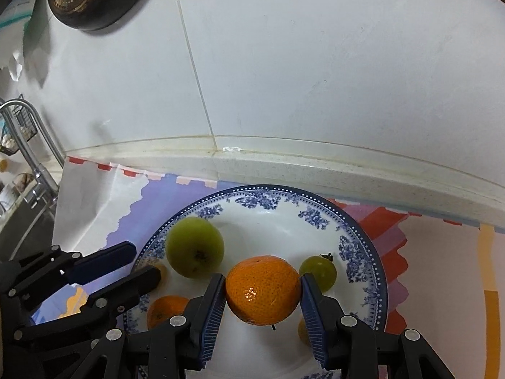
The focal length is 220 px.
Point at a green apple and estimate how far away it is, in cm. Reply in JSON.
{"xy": [195, 247], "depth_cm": 15.9}
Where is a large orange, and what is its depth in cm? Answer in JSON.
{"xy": [263, 294], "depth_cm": 9.8}
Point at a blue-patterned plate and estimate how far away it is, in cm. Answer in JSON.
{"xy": [364, 259], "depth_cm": 16.1}
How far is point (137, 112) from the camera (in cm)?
23.2
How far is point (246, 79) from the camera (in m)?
0.17
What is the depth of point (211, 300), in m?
0.09
